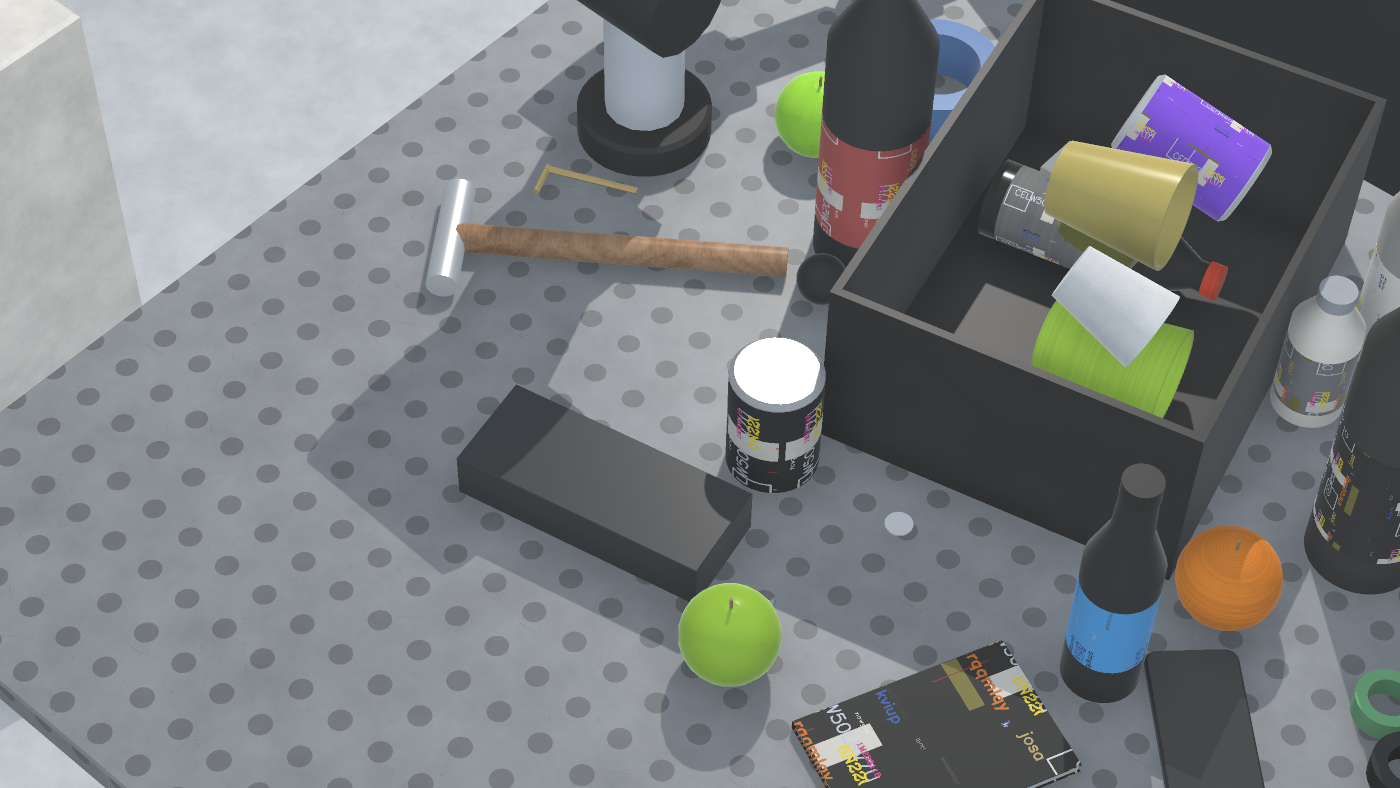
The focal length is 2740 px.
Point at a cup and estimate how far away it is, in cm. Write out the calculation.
Pixel: (1123, 199)
Opposite edges: (1103, 243), (1134, 153)
Size in pixels = sqrt((1134 - 1103)^2 + (243 - 153)^2) = 95 px
Real size ≈ 7.3 cm
Depth = focal length * real size / size in pixels = 2740 * 7.3 / 95 = 210.5 cm
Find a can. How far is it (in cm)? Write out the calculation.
Pixel: (1197, 142)
Opposite edges: (1134, 110), (1250, 187)
Size in pixels = sqrt((1250 - 1134)^2 + (187 - 110)^2) = 139 px
Real size ≈ 11.0 cm
Depth = focal length * real size / size in pixels = 2740 * 11.0 / 139 = 216.8 cm
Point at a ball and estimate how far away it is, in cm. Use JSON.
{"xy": [818, 277], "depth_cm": 223.8}
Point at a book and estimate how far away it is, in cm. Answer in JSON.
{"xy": [941, 731], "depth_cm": 199.7}
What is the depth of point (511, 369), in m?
2.220
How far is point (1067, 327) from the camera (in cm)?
215.6
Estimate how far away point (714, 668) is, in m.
1.988
